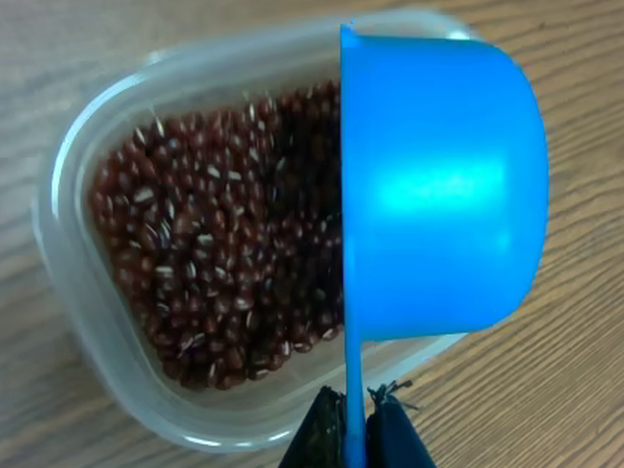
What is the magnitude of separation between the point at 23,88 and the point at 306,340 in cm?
13.7

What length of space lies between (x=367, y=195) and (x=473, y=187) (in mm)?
21

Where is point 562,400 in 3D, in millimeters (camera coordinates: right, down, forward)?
(158, 105, 284)

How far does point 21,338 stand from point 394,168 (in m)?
0.160

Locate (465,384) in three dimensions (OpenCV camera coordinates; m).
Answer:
(0.085, 0.083, 0.257)

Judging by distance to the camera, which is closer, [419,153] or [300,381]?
[419,153]

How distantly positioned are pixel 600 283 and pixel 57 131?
312mm

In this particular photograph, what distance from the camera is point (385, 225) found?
0.091 meters

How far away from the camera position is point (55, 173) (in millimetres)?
124

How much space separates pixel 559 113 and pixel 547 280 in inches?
4.10

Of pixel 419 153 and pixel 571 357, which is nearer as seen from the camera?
pixel 419 153

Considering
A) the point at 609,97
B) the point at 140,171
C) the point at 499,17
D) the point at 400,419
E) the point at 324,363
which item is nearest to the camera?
the point at 400,419

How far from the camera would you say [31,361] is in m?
0.186

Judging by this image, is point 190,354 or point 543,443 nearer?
point 190,354

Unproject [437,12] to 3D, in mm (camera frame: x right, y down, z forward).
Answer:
(67, -118, 252)

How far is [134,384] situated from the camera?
13.0cm

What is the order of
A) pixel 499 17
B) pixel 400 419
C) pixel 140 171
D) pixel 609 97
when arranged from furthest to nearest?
pixel 609 97 > pixel 499 17 > pixel 140 171 > pixel 400 419

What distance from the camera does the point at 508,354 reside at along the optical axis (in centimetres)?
26.8

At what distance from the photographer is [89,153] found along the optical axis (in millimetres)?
131

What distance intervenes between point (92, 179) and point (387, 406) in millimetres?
108

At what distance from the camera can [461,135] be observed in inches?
3.63

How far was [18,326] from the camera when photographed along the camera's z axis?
185mm

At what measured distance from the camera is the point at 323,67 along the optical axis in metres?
0.174
